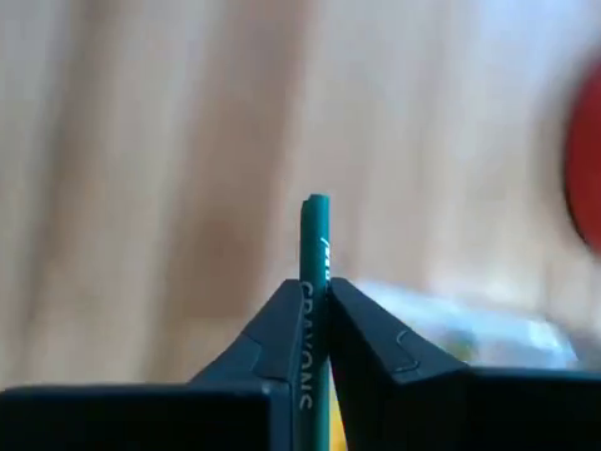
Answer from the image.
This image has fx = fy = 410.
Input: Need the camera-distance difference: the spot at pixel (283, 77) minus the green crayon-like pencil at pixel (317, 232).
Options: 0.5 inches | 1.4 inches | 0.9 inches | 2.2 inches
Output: 2.2 inches
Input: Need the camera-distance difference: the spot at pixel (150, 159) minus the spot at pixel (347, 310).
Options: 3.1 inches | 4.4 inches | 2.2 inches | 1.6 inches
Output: 2.2 inches
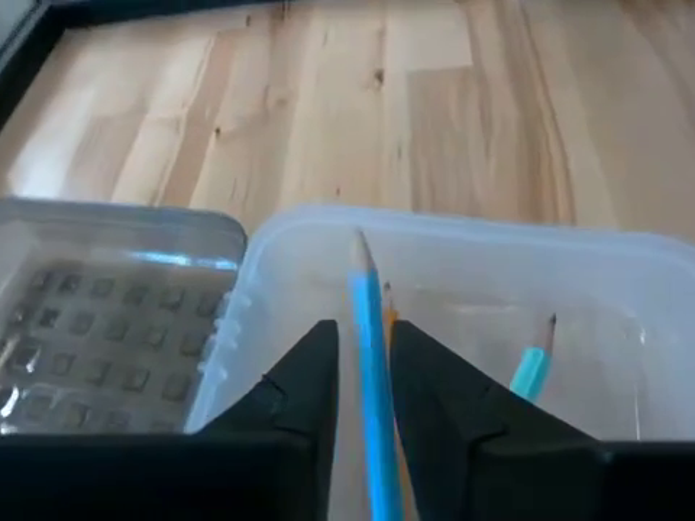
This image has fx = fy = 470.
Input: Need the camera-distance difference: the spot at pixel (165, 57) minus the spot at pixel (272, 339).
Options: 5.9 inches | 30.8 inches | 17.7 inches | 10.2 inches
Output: 5.9 inches
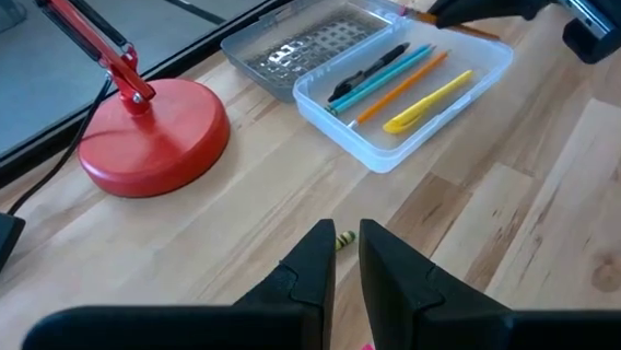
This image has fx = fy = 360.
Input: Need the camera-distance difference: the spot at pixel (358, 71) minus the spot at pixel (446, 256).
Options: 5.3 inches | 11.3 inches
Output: 5.3 inches
